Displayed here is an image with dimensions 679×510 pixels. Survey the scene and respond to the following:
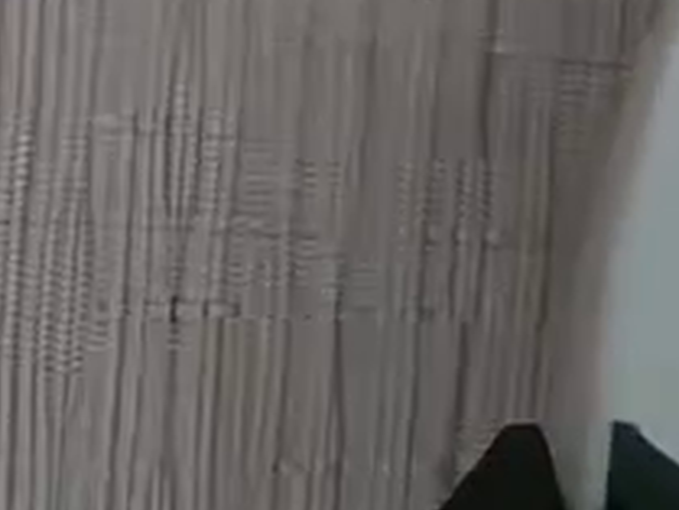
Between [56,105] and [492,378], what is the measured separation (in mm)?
63

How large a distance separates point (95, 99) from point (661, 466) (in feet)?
0.258

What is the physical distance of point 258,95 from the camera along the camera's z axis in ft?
0.431

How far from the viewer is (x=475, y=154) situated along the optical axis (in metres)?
0.134

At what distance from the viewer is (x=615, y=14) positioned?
13.5cm

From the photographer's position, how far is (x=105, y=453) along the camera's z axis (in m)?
0.132

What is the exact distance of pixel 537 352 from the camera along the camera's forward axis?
5.38 inches

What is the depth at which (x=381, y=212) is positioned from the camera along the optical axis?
0.134 meters

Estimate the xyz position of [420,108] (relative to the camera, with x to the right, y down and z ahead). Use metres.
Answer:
(0.011, -0.018, 0.133)

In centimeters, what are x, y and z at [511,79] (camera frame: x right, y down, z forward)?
(2.2, -2.2, 13.4)

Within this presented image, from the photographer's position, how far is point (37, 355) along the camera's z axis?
13.1 centimetres

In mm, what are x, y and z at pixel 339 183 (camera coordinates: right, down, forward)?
(0, -9, 133)

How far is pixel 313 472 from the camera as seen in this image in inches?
5.30

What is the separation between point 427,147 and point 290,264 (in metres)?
0.023

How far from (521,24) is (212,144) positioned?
0.137 feet

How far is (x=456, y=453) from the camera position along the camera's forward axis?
0.447 ft

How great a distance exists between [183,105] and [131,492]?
48 millimetres

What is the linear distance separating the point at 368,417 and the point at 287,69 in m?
0.045
